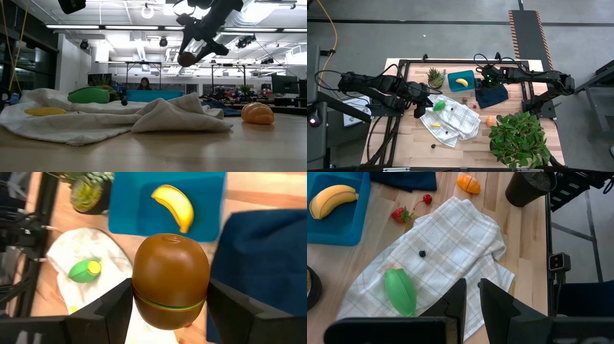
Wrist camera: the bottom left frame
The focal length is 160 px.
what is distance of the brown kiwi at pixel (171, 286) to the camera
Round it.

8 centimeters

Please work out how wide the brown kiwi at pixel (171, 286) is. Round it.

5 centimeters

